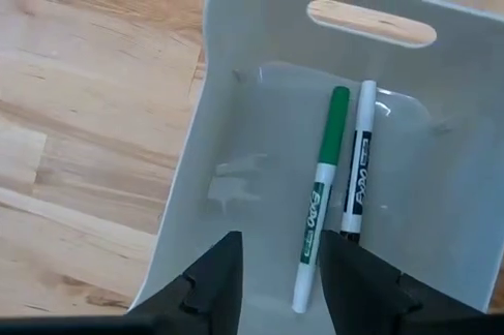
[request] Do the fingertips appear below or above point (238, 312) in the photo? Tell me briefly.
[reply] The fingertips appear above point (238, 312) in the photo.
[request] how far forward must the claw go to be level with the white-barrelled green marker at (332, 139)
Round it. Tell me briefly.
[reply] 10 cm from the fingertips.
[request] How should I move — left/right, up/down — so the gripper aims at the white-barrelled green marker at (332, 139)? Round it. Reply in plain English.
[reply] 4 cm to the right and 1 cm up, then it's aligned.
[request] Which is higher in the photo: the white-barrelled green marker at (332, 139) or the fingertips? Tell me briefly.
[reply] The white-barrelled green marker at (332, 139) is higher in the photo.
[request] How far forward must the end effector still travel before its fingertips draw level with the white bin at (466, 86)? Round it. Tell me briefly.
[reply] Estimated 8 cm.
